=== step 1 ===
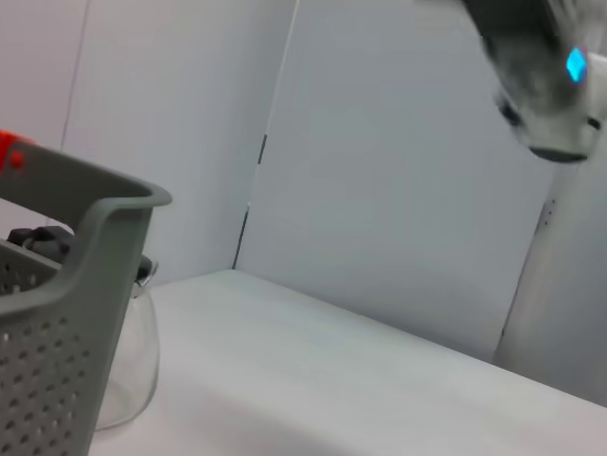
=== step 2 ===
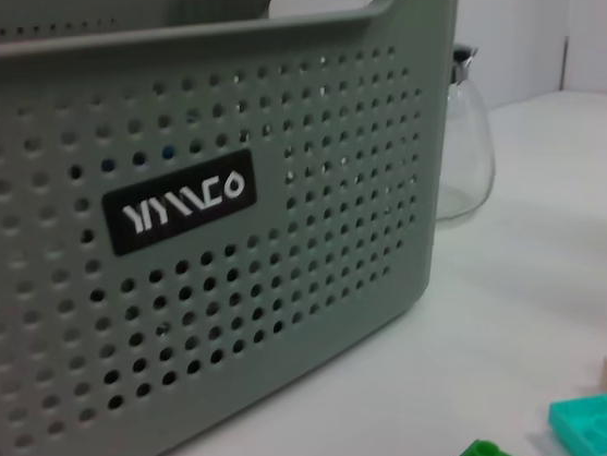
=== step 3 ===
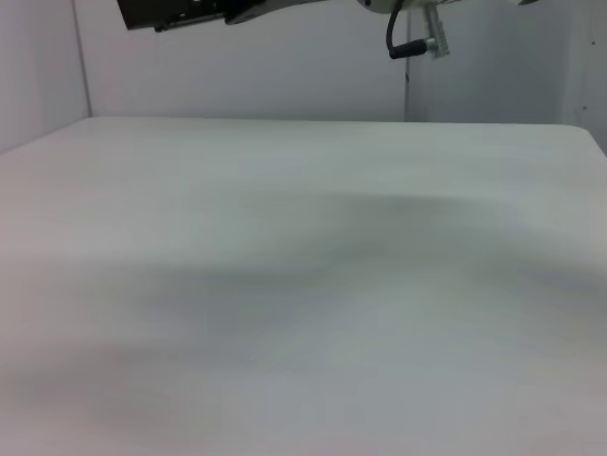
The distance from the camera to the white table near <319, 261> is 43 centimetres.
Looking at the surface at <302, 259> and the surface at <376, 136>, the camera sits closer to the surface at <302, 259>.
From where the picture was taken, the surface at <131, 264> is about 43 centimetres away.
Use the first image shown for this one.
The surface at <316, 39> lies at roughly 96 centimetres from the camera.
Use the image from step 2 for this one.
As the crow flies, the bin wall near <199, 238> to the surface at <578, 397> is 18 centimetres.
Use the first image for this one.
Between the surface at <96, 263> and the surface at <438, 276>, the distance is 70 centimetres.
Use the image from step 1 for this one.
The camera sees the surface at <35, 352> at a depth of 27 centimetres.
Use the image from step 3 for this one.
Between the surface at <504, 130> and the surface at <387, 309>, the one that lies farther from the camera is the surface at <504, 130>.
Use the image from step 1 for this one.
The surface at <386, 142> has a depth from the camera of 94 centimetres.
